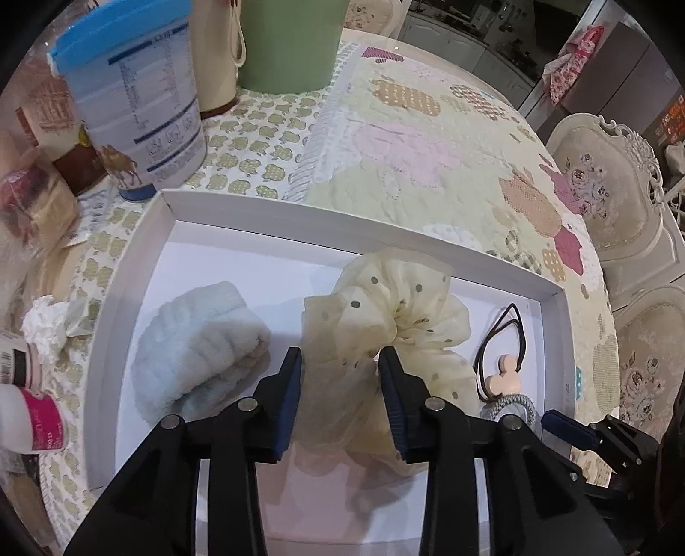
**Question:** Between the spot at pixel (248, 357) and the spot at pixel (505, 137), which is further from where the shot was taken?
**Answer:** The spot at pixel (505, 137).

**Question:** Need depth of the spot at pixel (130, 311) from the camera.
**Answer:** Around 12.9 cm.

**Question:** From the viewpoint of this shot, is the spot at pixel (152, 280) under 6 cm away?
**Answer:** No.

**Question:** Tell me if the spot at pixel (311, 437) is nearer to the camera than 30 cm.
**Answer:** Yes.

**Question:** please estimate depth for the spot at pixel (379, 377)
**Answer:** Around 11.7 cm.

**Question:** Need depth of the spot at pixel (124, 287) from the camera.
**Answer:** Around 12.1 cm.

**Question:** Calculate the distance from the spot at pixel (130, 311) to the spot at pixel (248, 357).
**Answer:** Around 9.0 cm.

